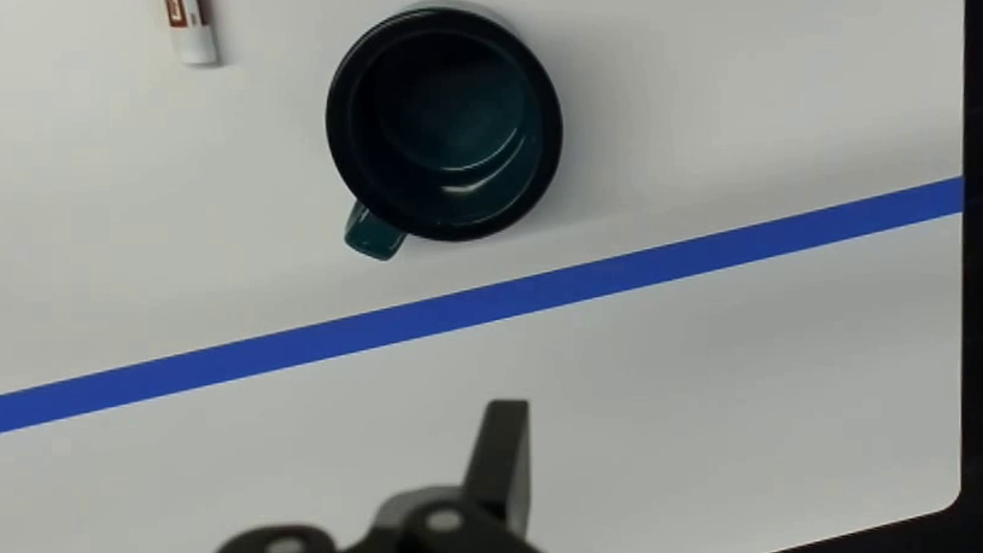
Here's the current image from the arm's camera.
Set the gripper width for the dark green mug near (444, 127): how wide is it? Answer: 0.102 meters.
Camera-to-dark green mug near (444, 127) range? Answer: 0.471 meters.
